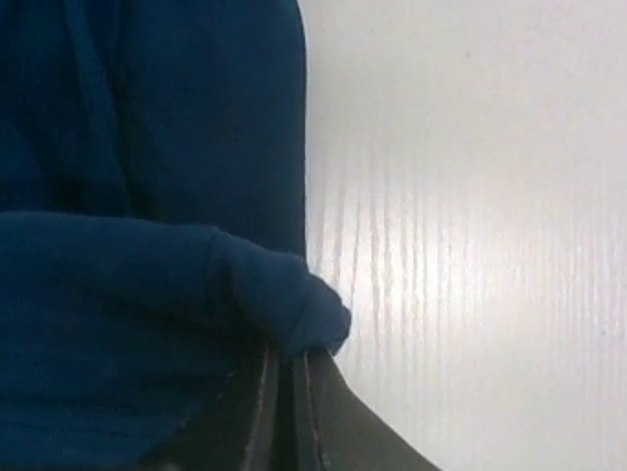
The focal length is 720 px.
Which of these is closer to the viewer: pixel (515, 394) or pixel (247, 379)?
pixel (247, 379)

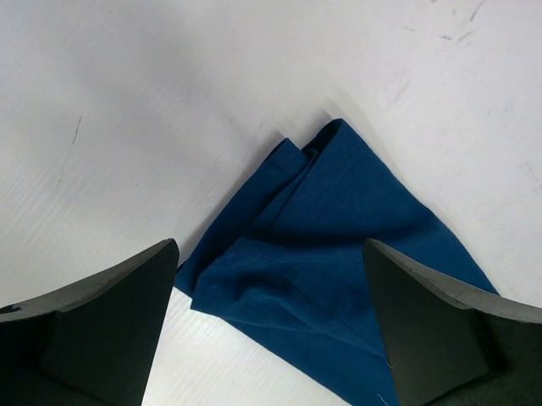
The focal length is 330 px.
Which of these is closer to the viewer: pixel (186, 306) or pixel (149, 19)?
pixel (149, 19)

